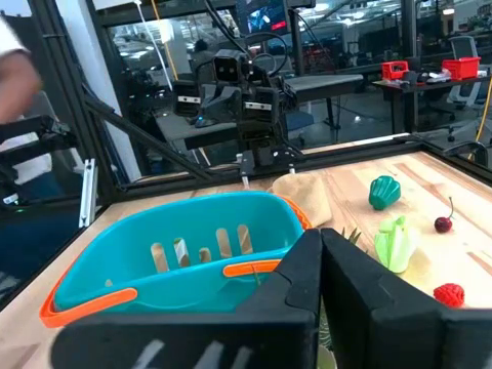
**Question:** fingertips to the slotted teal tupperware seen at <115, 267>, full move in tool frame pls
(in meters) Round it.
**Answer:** 0.20 meters to the left, 0.16 meters down, 0.21 meters forward.

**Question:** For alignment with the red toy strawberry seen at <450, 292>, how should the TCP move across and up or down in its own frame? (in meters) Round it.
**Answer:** 0.14 meters to the right, 0.15 meters down.

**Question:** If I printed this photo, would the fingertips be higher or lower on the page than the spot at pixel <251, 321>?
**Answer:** Higher.

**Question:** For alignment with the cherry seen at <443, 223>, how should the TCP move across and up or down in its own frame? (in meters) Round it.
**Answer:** 0.19 meters to the right, 0.15 meters down.

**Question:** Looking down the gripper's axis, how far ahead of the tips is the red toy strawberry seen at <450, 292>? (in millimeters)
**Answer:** 162 millimeters.

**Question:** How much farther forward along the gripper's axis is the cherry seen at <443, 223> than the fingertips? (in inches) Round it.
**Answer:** 12 inches.

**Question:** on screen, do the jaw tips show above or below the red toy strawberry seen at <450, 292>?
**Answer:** Above.

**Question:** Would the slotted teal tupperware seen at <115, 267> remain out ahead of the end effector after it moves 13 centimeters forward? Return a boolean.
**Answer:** True

